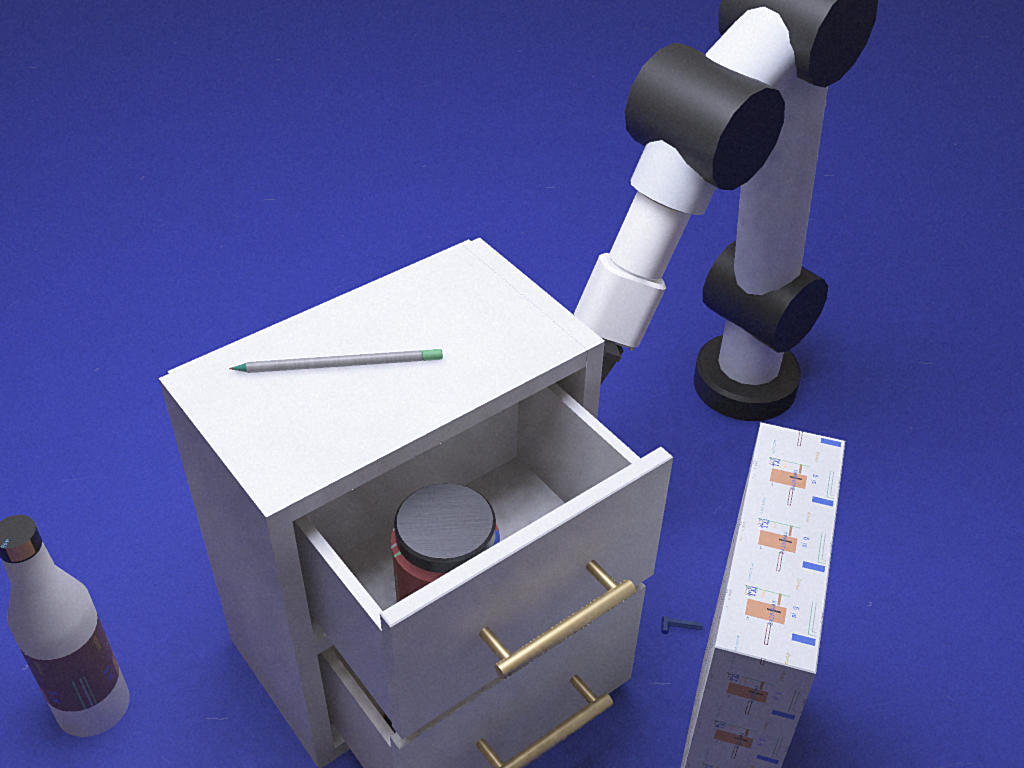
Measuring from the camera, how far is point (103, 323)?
1302mm

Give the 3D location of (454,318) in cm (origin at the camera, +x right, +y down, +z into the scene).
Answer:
(-4.2, -4.8, 83.1)

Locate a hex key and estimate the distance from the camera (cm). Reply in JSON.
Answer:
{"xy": [678, 623], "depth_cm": 101.4}

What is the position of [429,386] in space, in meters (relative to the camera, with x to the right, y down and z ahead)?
(-0.057, 0.002, 0.779)

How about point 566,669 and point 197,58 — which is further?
point 197,58

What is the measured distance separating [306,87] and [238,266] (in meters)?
0.432

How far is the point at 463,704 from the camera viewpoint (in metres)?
0.793

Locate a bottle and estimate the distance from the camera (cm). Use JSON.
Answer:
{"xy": [60, 635], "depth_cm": 83.9}

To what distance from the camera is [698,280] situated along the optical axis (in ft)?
4.513

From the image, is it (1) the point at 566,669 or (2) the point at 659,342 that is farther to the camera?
(2) the point at 659,342

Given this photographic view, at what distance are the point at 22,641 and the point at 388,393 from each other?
0.340 metres

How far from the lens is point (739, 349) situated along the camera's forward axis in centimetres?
117.1

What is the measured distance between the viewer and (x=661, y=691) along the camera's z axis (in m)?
0.971

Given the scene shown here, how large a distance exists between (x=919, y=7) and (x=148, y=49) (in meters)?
1.267

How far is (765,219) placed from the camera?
40.86 inches

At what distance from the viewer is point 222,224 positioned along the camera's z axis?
4.731ft

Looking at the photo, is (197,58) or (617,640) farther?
(197,58)

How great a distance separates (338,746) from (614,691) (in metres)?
0.236

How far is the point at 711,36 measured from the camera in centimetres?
182.7
